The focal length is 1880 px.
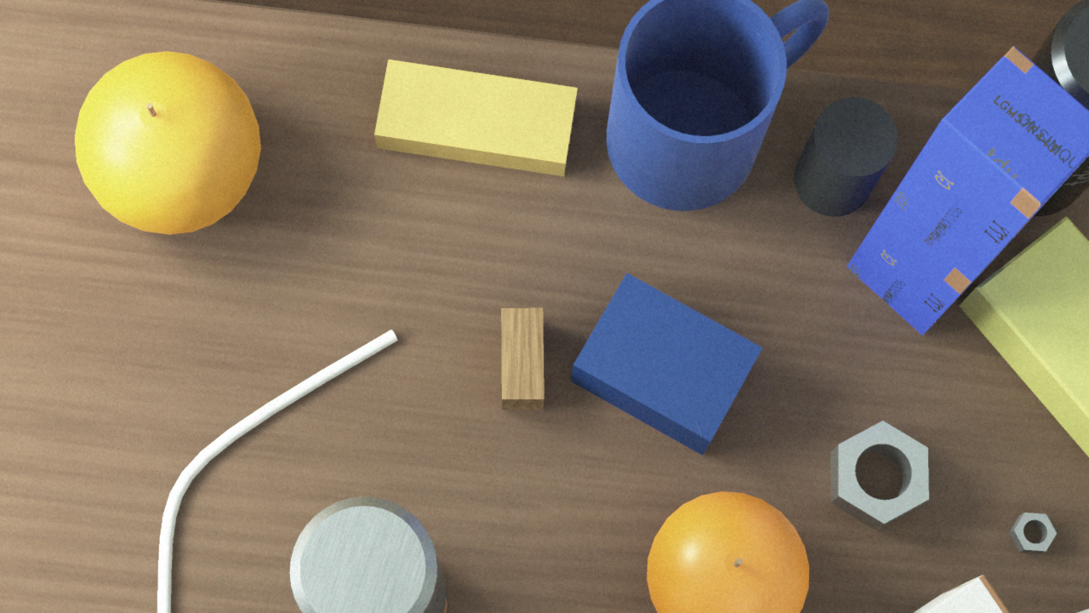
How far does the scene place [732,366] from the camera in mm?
800

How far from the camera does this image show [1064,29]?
734 millimetres

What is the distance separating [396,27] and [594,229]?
13.3 centimetres

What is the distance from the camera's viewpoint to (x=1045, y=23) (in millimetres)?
1868

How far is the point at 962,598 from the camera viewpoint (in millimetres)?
738

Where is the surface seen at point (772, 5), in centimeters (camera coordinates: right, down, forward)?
(22.5, -29.8, 186.7)

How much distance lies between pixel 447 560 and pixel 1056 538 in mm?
264

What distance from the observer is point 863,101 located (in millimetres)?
805

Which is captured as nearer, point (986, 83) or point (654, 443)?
point (986, 83)

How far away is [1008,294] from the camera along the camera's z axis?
2.654 feet

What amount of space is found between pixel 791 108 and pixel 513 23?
102.0 centimetres

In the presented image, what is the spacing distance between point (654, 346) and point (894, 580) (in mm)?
145

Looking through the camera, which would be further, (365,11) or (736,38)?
(365,11)

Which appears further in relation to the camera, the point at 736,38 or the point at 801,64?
the point at 801,64

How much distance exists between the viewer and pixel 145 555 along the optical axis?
2.650ft

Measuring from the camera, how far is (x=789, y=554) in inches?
29.88

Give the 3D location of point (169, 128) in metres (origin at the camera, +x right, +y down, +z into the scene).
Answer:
(-0.155, -0.073, 0.780)

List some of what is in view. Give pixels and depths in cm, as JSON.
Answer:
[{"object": "block", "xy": [476, 117], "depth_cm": 84.1}, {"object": "cylinder", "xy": [845, 156], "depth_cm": 79.8}]
